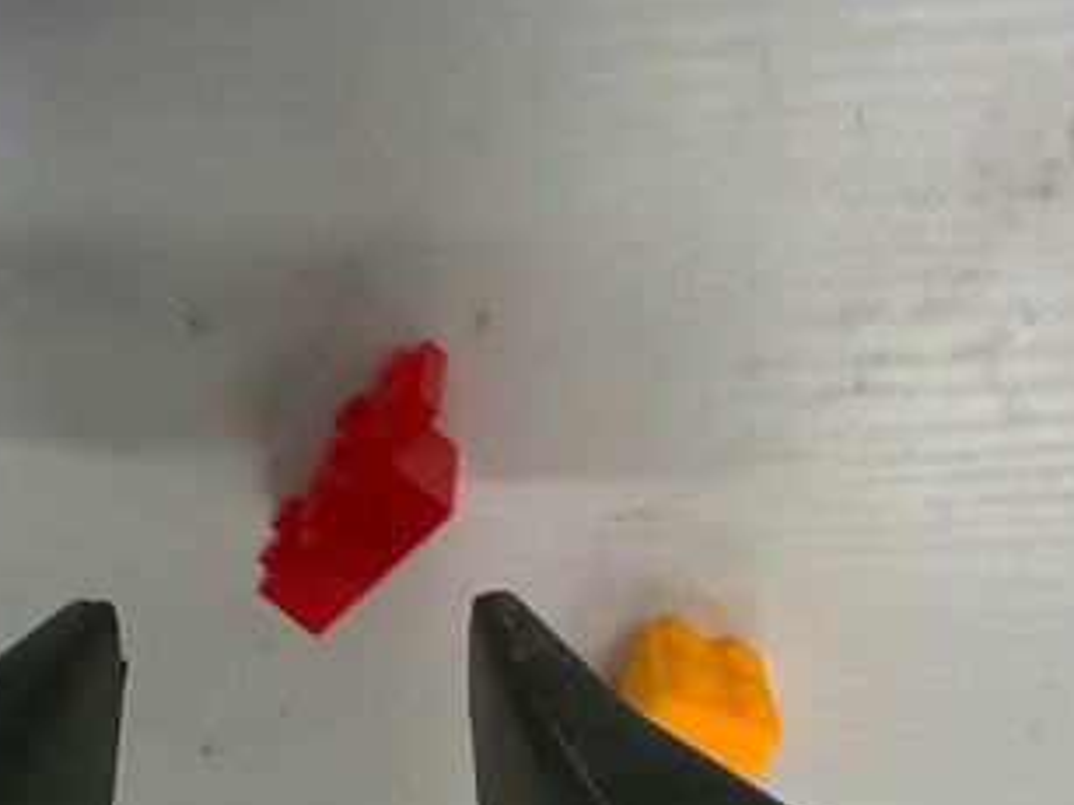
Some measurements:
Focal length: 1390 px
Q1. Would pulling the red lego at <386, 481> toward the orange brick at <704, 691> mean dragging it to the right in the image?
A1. yes

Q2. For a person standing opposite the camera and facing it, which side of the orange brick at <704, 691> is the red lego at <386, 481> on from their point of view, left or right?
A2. right

